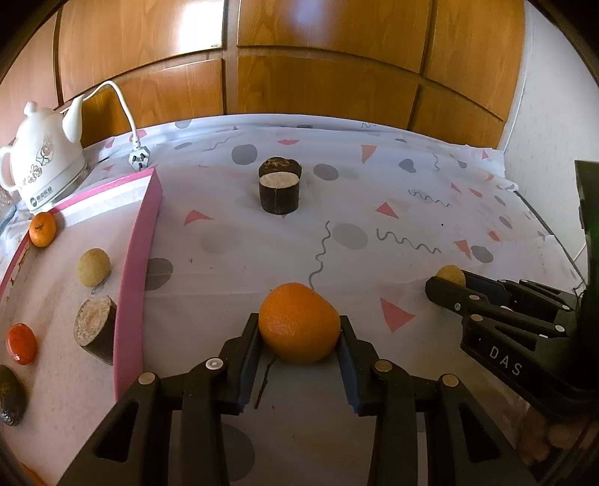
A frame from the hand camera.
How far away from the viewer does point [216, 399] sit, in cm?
6.2
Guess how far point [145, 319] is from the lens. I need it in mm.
114
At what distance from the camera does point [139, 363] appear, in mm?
90
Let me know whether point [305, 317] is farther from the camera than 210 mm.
No
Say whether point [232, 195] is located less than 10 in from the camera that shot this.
Yes
